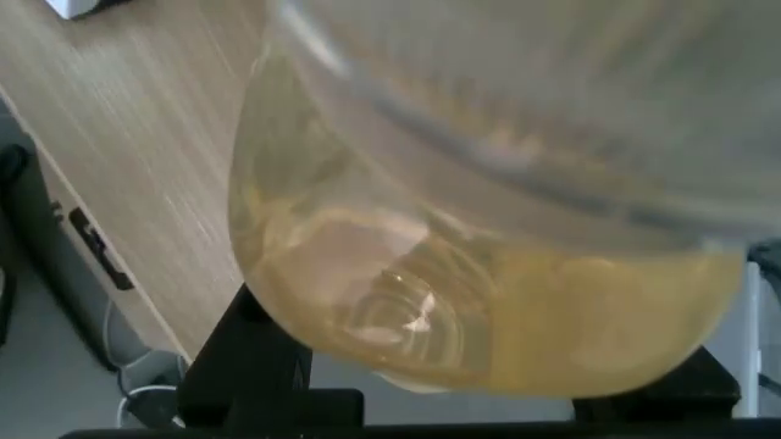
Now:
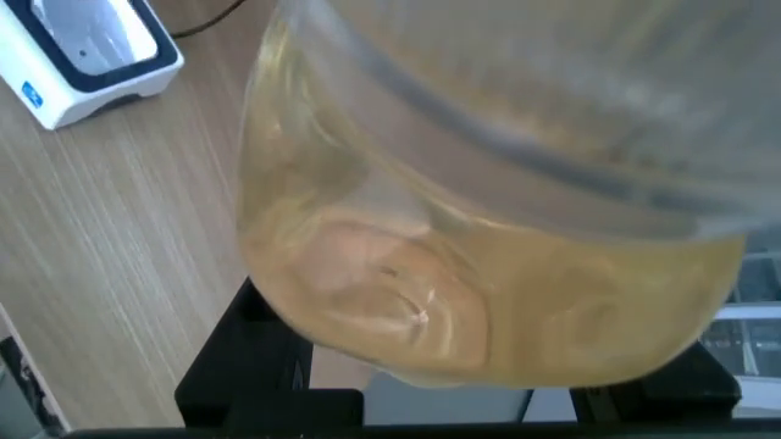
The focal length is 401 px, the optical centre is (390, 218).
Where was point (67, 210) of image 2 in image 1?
[93, 88]
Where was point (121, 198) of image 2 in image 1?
[137, 80]
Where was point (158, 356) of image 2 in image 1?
[185, 212]
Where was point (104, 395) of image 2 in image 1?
[143, 238]
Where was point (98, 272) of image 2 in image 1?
[125, 139]
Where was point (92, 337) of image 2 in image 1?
[127, 190]
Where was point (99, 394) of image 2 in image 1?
[139, 236]
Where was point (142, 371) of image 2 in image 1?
[173, 223]
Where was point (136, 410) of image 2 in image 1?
[172, 253]
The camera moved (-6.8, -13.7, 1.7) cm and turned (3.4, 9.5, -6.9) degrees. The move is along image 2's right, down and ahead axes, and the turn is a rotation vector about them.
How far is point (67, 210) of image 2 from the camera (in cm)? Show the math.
Match in image 1: (93, 88)
Lens distortion: small
Corrected for the turn = (93, 88) rotated by (-3.4, -9.5, 6.9) degrees = (3, 53)
Shift in y = 53 − 210 = -157 px
Pixels from centre = 53 − 218 = -165 px
Depth = (focal length × move down − pixels from centre × move ahead) / shift = (401 × (-13.7) − (-165) × 1.7) / (-157) = (-5493.7 − (-280.5)) / (-157) = -5213.2 / (-157) = 33.2 cm
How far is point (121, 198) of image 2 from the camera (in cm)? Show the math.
Match in image 1: (137, 80)
Lens distortion: small
Corrected for the turn = (137, 80) rotated by (-3.4, -9.5, 6.9) degrees = (60, 54)
Shift in y = 54 − 198 = -144 px
Pixels from centre = 54 − 218 = -164 px
Depth = (focal length × move down − pixels from centre × move ahead) / shift = (401 × (-13.7) − (-164) × 1.7) / (-144) = (-5493.7 − (-278.8)) / (-144) = -5214.9 / (-144) = 36.2 cm
